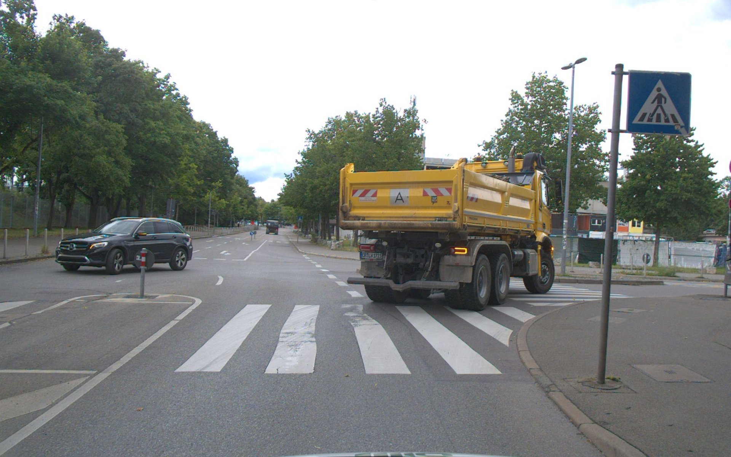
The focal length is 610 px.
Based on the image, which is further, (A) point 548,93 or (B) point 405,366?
(A) point 548,93

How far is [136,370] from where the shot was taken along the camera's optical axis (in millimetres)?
6541

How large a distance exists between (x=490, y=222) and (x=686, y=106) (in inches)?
251

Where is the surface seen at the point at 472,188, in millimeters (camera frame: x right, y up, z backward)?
(1845, 633, -11241)

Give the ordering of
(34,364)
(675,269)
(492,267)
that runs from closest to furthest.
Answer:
(34,364), (492,267), (675,269)

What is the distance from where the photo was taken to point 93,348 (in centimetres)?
755

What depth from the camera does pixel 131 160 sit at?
2005 inches

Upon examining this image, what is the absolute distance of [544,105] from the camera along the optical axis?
121 ft

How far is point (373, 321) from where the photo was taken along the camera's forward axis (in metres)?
10.4

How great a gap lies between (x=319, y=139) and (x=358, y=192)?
165 ft

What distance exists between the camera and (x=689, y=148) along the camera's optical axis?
39.7 metres

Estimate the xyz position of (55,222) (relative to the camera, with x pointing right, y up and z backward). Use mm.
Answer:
(-26675, 207, -51917)

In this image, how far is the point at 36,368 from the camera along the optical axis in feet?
21.2

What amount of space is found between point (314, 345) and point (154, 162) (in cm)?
5317

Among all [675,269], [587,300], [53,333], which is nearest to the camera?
[53,333]

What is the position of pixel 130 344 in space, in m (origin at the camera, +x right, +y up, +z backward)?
(-3.12, -1.47, -7.93)

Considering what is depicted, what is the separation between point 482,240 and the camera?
39.5 feet

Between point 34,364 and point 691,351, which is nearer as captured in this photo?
point 34,364

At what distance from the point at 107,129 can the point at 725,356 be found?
42255 millimetres

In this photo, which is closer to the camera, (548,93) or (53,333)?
(53,333)

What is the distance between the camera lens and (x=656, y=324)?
9907mm

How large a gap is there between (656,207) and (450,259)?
102ft

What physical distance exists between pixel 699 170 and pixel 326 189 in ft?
89.9
